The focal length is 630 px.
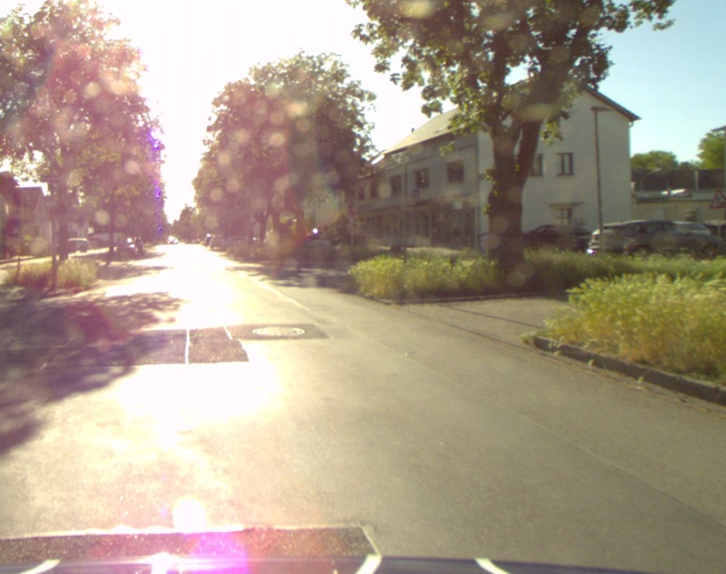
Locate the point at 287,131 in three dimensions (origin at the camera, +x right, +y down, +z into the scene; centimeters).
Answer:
(-395, -799, 3235)

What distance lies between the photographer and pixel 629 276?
15.6m

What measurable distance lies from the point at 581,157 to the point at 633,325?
118 ft

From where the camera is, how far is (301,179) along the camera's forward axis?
122ft

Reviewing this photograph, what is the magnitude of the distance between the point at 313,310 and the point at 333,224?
4644 cm

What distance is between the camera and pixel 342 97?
3556 centimetres

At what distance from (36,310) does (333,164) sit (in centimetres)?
2303

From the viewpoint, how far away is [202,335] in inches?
390

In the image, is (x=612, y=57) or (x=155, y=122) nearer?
(x=612, y=57)

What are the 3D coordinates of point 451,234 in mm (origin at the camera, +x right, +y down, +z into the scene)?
(5063, -3439, 44216)

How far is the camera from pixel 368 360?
8.47 meters

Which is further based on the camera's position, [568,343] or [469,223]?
[469,223]

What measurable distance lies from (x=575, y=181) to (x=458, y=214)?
6368 millimetres

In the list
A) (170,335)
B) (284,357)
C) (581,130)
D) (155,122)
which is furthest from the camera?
(581,130)

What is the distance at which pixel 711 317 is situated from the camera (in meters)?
7.47

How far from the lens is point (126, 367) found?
7659 mm

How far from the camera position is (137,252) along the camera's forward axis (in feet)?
154

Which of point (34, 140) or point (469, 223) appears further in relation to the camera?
point (469, 223)

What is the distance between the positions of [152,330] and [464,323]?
529 cm

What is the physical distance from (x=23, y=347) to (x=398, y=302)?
8044mm

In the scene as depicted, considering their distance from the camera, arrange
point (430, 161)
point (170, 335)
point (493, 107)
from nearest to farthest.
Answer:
point (170, 335) → point (493, 107) → point (430, 161)

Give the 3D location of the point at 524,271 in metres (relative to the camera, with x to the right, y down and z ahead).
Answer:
(3.26, -0.37, 15.60)

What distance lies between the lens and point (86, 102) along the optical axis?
19309 mm
